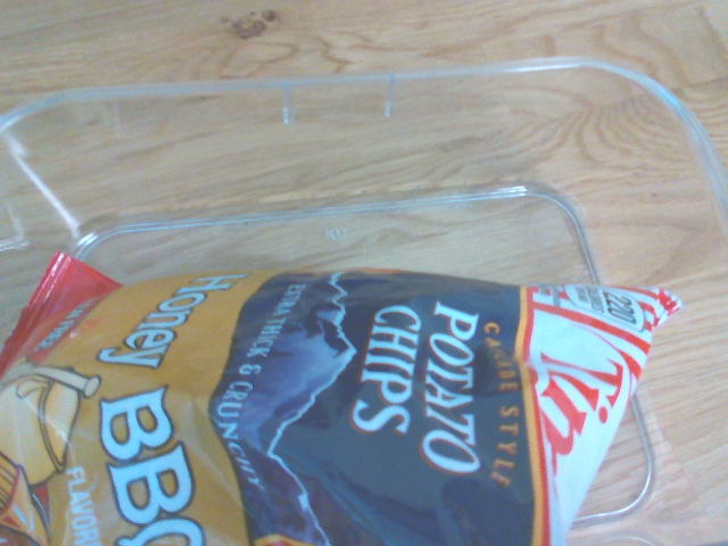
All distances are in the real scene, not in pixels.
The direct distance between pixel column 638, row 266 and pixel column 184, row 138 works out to 0.223 meters.
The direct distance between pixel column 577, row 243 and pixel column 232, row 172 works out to 0.166 meters.
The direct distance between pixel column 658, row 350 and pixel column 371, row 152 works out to 0.160 meters.
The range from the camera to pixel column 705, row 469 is 0.289 meters.
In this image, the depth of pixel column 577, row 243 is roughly 0.327 meters.
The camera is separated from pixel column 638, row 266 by 0.325 meters.
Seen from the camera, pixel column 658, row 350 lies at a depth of 0.309 meters.
